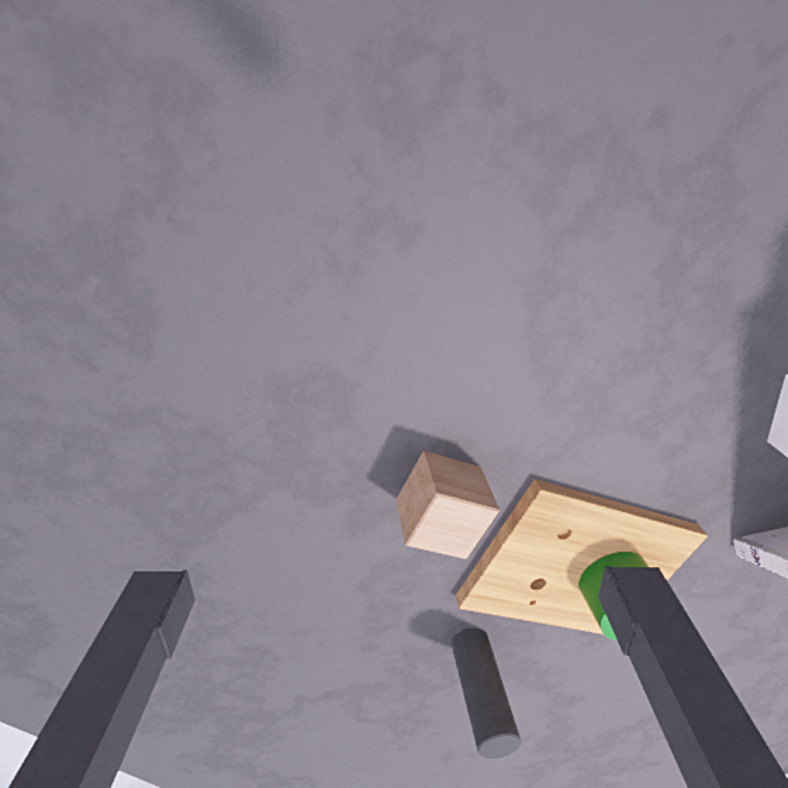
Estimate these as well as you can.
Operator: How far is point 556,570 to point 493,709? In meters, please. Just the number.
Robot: 0.101
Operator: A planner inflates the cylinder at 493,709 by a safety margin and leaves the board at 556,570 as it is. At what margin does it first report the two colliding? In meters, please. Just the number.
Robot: 0.029
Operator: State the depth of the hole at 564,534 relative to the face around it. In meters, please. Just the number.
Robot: 0.004
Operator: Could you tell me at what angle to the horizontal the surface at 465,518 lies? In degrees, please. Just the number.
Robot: 0
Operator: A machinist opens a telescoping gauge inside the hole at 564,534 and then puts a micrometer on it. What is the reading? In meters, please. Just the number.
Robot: 0.010
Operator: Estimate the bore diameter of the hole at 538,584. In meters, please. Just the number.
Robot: 0.012
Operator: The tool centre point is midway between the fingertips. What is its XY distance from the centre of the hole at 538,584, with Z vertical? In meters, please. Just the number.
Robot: 0.235
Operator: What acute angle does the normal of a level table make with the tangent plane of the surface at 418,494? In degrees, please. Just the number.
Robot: 0
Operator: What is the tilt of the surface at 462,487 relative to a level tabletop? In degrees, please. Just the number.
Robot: 90
